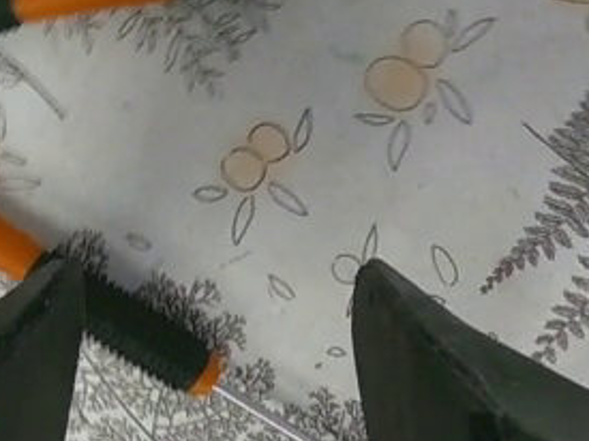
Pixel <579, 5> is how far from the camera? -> 0.173 meters
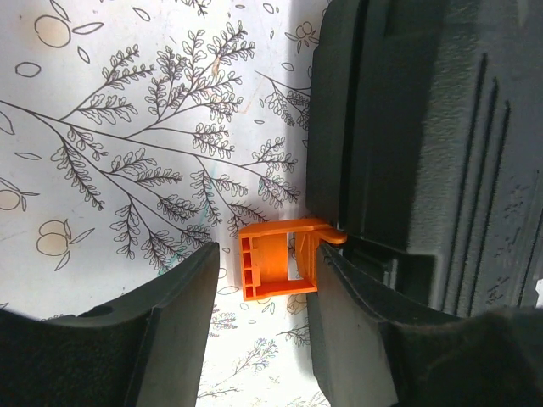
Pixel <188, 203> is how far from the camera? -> 0.138 meters
